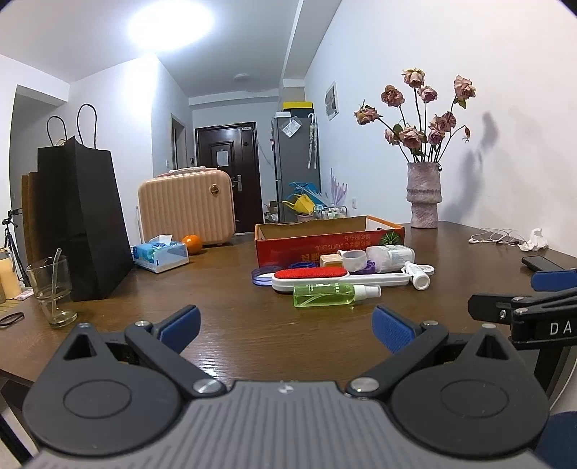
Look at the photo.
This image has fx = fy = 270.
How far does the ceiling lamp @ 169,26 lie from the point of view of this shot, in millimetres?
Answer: roughly 1925 millimetres
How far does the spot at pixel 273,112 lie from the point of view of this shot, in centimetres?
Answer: roughly 467.8 centimetres
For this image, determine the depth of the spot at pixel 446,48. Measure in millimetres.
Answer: roughly 749 millimetres
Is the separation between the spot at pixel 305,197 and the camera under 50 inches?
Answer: no
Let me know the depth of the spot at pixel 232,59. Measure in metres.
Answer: roughly 3.013 metres
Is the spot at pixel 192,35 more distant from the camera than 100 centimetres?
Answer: yes
